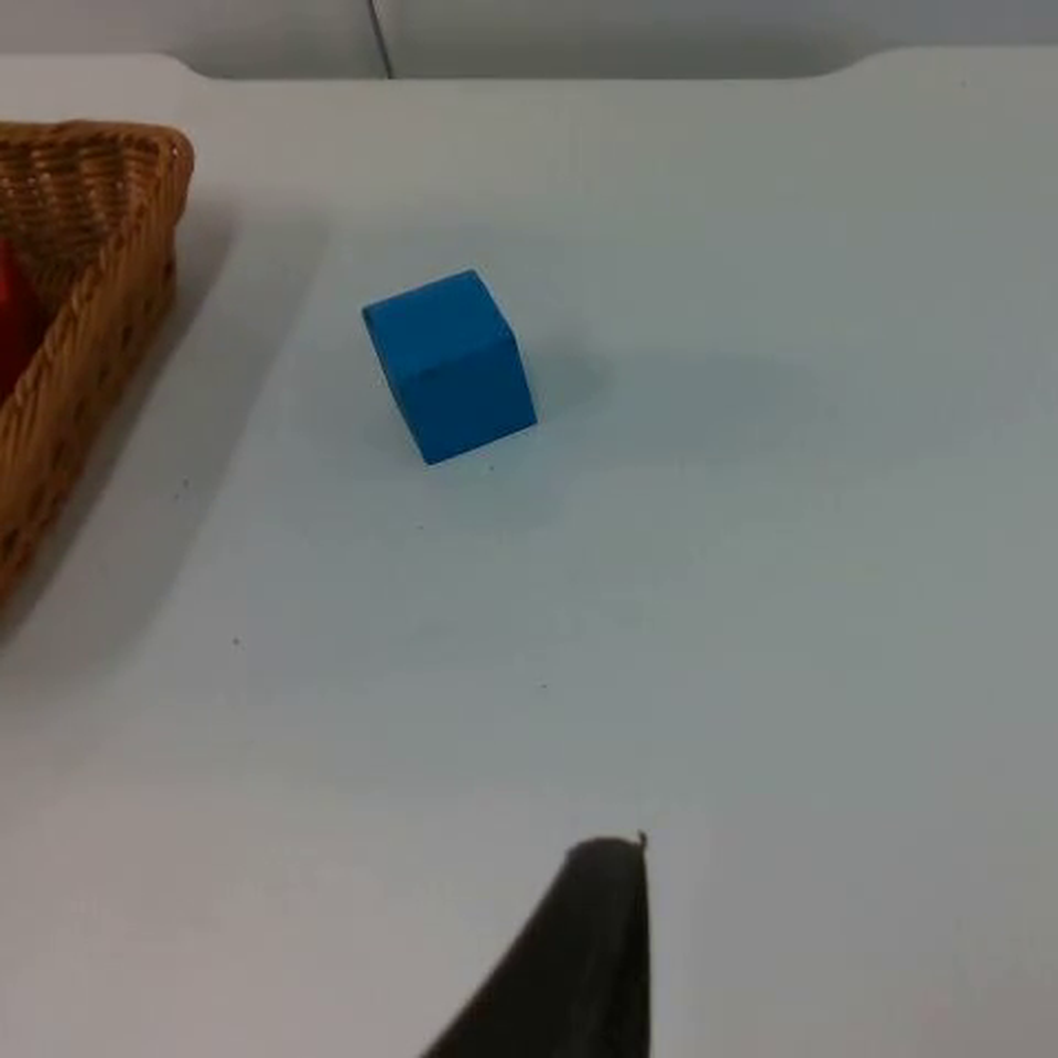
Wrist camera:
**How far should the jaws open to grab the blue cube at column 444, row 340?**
2.0 inches

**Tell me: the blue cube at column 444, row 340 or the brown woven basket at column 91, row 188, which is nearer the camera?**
The blue cube

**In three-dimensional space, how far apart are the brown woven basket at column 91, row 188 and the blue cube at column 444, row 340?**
8.9 inches

